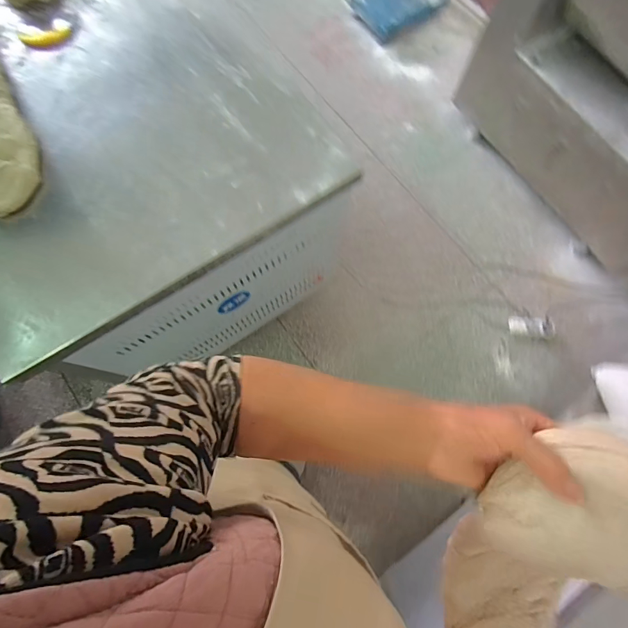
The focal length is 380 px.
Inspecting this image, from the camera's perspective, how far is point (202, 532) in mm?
193

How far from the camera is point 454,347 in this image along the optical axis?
56.25 inches

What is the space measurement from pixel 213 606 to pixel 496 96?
179.8cm

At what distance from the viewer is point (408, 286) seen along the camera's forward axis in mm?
1473

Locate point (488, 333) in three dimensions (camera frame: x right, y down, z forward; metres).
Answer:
(0.664, 0.074, 1.432)

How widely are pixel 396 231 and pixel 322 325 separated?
19.61 inches

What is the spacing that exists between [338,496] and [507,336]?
854 mm

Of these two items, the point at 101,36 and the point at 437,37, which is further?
the point at 437,37

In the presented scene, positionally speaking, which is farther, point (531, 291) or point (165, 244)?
point (531, 291)

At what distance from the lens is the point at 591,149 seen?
1.255 meters

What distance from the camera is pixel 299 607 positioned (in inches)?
6.89

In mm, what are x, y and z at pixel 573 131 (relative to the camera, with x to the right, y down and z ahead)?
(876, -615, 1270)

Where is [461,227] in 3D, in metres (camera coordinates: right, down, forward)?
(0.628, -0.369, 1.602)

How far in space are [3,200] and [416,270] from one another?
4.149 ft

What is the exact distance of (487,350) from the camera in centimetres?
141.6

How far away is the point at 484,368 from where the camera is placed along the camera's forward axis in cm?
140.3

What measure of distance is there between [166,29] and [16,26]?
348 millimetres

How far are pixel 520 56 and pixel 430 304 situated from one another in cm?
90.7

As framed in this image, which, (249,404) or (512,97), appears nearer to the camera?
(249,404)

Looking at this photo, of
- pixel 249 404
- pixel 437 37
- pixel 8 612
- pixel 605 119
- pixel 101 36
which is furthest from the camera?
pixel 437 37

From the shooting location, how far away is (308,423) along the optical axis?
0.324 metres

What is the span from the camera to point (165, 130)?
0.790 m

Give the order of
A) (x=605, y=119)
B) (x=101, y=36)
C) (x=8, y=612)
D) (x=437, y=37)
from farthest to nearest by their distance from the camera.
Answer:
1. (x=437, y=37)
2. (x=605, y=119)
3. (x=101, y=36)
4. (x=8, y=612)
